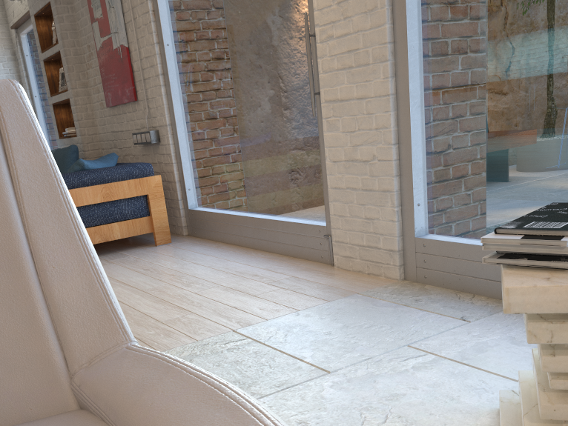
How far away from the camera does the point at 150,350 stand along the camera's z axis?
1.06 m

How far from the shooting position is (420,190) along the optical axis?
3196 mm

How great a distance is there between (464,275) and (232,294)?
1.17 m

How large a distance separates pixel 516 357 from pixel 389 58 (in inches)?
61.0

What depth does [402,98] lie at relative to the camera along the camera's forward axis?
3150mm

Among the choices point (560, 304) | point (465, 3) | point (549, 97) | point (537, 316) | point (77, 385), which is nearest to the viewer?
point (77, 385)

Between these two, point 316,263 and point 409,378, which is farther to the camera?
point 316,263

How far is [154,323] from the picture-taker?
3.01m

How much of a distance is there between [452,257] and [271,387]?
1.27 meters

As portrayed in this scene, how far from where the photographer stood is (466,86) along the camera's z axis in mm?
2916

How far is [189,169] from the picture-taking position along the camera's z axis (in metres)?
5.32

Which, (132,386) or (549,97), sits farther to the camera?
(549,97)

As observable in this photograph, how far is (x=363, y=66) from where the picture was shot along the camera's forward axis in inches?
129

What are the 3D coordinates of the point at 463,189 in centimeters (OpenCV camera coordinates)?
(80, -10, 300)

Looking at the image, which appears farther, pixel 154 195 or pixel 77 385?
pixel 154 195

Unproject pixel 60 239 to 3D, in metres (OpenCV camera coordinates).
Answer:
(-0.40, 0.05, 1.15)

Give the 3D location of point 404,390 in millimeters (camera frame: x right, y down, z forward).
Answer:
(381, 555, 1989)

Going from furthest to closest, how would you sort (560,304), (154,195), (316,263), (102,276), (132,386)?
(154,195), (316,263), (560,304), (102,276), (132,386)

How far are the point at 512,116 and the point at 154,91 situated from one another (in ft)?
10.9

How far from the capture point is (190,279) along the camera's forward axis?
3.83 meters

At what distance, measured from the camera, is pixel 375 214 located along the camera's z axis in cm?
336

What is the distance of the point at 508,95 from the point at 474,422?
1.48 m

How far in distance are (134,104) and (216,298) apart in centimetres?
293
